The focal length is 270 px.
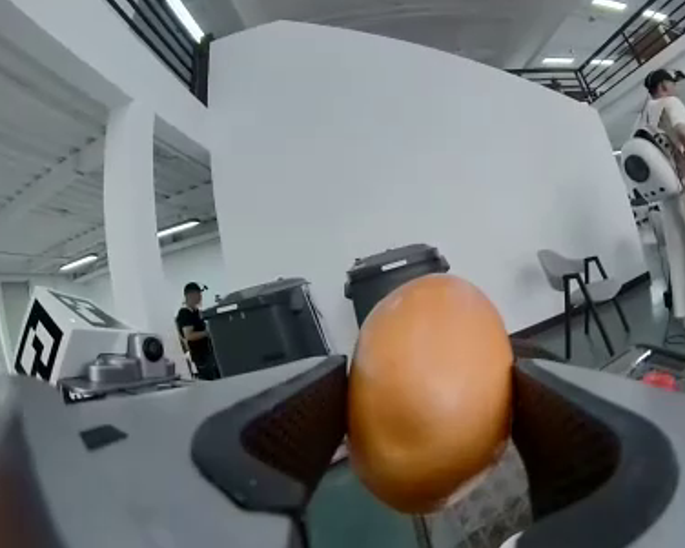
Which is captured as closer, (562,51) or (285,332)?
(285,332)

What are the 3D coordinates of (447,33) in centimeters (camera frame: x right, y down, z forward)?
(201.8, -541.6, 442.3)

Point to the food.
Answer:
(430, 388)

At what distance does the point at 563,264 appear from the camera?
150.9 cm

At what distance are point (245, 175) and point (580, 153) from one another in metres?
3.07

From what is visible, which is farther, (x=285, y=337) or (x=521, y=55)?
(x=521, y=55)

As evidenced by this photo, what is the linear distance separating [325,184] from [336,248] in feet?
1.62

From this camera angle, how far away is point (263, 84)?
209.6 centimetres

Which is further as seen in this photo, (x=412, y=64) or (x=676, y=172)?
(x=412, y=64)

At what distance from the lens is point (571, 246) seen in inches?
74.23

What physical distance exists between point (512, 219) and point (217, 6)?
447.3 cm

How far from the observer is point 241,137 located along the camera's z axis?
215.4 cm

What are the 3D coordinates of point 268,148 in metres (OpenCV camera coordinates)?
(-0.632, -0.971, 2.121)

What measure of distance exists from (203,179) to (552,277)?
12.177ft

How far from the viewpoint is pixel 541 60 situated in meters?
4.45

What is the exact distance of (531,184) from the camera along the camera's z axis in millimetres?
1882

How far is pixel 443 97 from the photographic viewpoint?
1.90 m

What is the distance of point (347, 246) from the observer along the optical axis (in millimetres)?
2099
